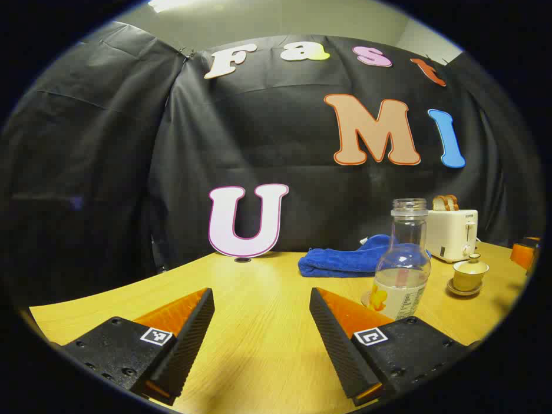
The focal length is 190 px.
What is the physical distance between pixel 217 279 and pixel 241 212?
35.5cm

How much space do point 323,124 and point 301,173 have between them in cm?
23.5

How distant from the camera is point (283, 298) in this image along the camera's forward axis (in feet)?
1.016

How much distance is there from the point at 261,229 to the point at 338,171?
0.359 metres

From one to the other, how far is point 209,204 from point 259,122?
0.428m

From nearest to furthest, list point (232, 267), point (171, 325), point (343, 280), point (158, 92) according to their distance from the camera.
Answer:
point (171, 325) < point (343, 280) < point (232, 267) < point (158, 92)

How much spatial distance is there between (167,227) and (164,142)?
436mm

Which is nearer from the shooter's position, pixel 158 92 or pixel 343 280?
pixel 343 280

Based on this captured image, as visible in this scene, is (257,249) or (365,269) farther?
(257,249)

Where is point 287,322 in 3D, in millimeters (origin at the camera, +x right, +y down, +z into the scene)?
(19, 191, 228)

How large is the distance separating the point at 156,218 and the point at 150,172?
0.792 feet

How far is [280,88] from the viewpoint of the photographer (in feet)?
2.181

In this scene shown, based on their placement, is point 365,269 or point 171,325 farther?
point 365,269

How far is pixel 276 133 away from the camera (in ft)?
2.234

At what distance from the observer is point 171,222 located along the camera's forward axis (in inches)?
28.00

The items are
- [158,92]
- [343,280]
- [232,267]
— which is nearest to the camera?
[343,280]

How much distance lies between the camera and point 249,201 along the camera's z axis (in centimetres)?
71.1

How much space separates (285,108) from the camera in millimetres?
667

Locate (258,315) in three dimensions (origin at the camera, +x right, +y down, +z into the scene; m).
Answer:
(-0.025, 0.193, 0.249)

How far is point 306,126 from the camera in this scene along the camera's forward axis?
2.141ft

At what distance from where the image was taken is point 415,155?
53.3cm

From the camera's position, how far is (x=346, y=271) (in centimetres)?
40.6

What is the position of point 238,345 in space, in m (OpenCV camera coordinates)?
(-0.044, 0.196, 0.172)
